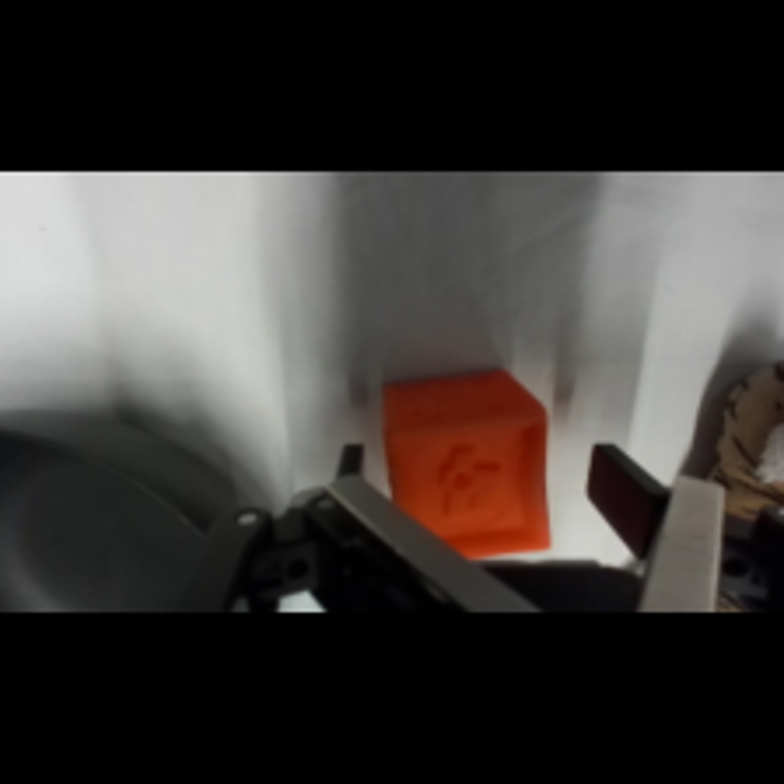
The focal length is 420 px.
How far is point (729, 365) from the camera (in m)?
0.190
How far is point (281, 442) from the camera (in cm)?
19.5
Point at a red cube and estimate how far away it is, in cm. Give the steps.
Location: (470, 460)
Endpoints: (391, 468), (545, 463)
Span in pixels = √((545 − 391)² + (468 − 463)²) = 154 px
Real span ≈ 5.4 cm
Distance from the camera = focal length × real span / span in pixels = 420 × 5.4 / 154 = 14.7 cm
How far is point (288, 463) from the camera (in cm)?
19.8
